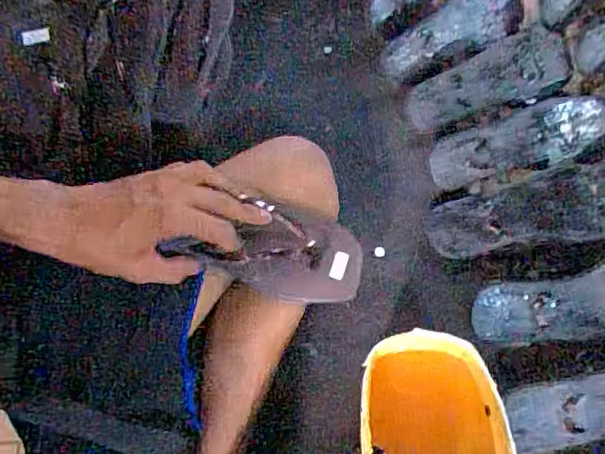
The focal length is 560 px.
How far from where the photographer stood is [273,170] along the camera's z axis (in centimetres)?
57.8

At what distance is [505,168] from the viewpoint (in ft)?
2.154

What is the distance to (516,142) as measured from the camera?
2.175 ft

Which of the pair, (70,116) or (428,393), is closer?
(428,393)

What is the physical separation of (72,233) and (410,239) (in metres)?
0.362

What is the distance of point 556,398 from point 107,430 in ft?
1.319

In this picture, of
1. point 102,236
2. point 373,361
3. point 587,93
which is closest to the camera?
point 102,236

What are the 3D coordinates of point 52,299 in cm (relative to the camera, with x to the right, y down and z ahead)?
(-18.9, 5.5, 43.7)

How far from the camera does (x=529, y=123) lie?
671mm

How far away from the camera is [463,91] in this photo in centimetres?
69.6

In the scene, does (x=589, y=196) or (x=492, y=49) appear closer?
(x=589, y=196)

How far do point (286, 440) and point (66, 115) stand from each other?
1.327 ft

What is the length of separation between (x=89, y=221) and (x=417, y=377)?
31.0 centimetres

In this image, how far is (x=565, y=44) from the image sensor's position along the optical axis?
75.2 centimetres

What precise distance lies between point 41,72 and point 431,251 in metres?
0.444

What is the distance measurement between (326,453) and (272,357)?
0.346 feet

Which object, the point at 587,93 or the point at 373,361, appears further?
the point at 587,93

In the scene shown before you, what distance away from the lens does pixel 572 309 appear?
1.864ft

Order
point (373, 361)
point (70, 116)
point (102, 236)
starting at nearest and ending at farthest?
point (102, 236)
point (373, 361)
point (70, 116)

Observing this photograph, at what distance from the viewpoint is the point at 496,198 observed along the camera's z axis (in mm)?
644

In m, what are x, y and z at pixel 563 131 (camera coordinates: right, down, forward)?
(0.318, -0.117, 0.666)

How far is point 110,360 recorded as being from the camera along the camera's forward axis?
456 mm

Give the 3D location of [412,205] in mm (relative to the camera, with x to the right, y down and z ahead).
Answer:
(131, -26, 655)
